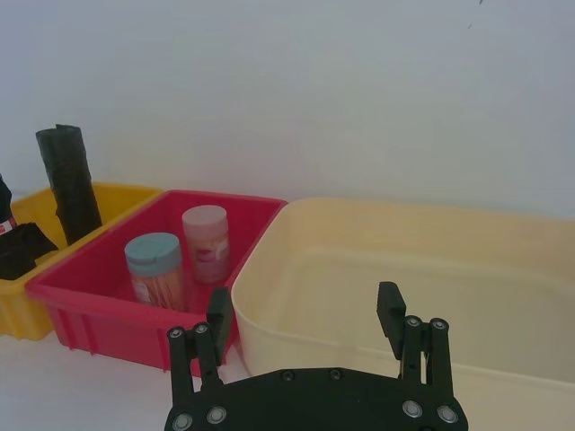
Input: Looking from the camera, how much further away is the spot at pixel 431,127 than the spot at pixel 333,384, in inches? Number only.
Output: 12.9
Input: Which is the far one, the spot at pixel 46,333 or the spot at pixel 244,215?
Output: spot at pixel 244,215
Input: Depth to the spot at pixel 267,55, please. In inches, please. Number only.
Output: 17.7
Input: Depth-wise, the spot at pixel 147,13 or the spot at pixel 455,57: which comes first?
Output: spot at pixel 455,57
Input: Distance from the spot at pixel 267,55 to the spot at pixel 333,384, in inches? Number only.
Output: 16.9
